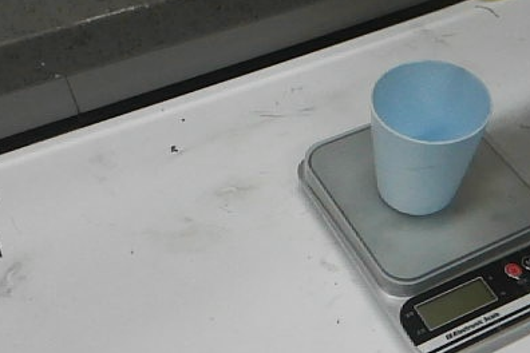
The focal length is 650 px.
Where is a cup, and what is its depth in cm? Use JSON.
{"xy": [431, 106], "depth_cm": 44.8}
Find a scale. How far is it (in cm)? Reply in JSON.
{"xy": [466, 277], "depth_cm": 44.9}
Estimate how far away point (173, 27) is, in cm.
53.0
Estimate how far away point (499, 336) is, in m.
0.428
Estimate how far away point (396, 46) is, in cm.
63.6
